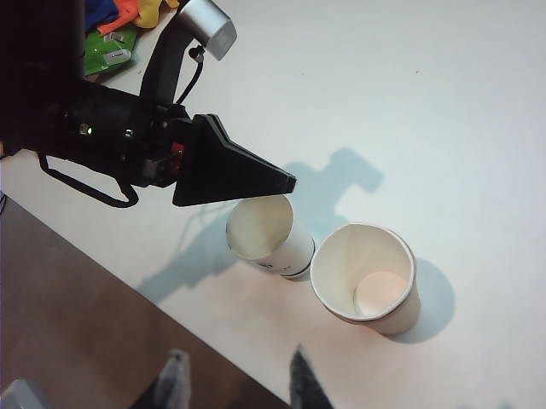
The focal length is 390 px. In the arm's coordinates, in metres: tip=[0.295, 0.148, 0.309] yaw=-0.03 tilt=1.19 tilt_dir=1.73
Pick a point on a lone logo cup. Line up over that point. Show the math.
Lone logo cup: pixel (273, 235)
Spot straight below the gripper: below the image
Error right in the image ≈ -0.116 m
Error up in the image ≈ 0.183 m
Image right, in the arm's axes = (cos(yaw), sin(yaw)) = (cos(-0.03), sin(-0.03)) = (1.000, -0.030)
Image up, in the arm's axes = (-sin(yaw), cos(yaw)) = (0.030, 1.000)
Move = error right × image right + error up × image up = -0.116 × (1.000, -0.030) + 0.183 × (0.030, 1.000) = (-0.111, 0.186) m
Target = tip + move = (0.295, 0.148) + (-0.111, 0.186) = (0.184, 0.334) m
Distance to move = √((-0.111)² + 0.186²) = 0.217 m
Lined up before the move (within 0.02 m)? 0.217 ≥ 0.02, so no
